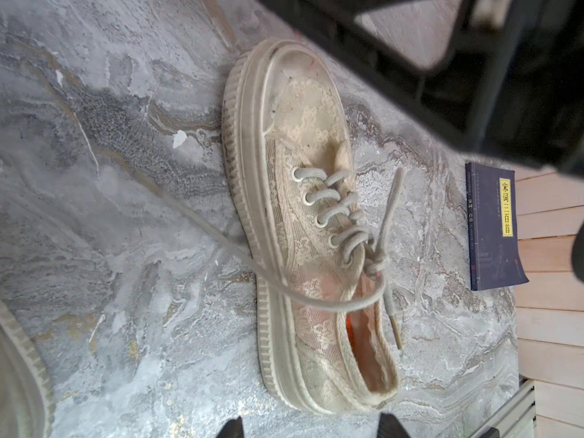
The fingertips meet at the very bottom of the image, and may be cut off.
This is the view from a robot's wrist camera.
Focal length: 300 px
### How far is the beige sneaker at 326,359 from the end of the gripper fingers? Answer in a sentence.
It's 9.0 cm.

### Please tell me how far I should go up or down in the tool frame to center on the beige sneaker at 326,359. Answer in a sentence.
The gripper should go 4.7 cm down.

